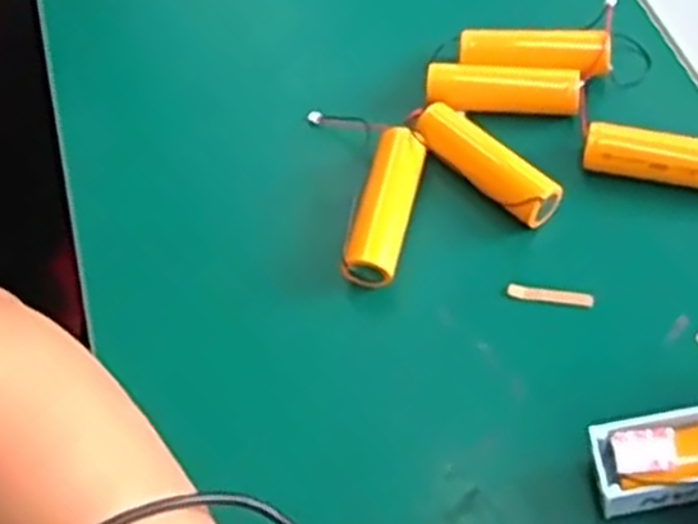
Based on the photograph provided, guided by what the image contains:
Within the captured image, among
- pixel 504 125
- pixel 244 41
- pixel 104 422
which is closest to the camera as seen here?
pixel 104 422

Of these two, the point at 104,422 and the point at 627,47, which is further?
the point at 627,47

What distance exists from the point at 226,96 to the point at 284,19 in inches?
2.46

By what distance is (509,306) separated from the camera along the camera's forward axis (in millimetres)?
395

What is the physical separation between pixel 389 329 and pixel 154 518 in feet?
0.430

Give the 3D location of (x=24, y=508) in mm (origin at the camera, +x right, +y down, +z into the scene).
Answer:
(-97, 74, 308)

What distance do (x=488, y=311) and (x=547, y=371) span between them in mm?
36

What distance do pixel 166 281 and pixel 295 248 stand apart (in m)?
0.056

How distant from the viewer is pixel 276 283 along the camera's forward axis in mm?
416

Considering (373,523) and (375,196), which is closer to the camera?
(373,523)

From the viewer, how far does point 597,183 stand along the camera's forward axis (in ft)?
1.376

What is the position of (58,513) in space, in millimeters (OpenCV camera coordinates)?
(-87, 75, 306)

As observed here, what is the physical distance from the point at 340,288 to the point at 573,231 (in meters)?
0.104

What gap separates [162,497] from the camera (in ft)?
1.015

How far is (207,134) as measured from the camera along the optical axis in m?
0.466

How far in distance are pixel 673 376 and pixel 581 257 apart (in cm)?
6.5

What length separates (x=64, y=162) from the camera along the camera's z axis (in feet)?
1.514

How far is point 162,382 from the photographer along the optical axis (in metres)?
0.397

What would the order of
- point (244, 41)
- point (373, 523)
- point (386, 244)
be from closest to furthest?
point (373, 523) → point (386, 244) → point (244, 41)

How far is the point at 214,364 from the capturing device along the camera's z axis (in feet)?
1.307

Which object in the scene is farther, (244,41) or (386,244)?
(244,41)

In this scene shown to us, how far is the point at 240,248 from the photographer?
428 millimetres

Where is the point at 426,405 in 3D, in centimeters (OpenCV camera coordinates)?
(3.1, 5.6, 38.0)
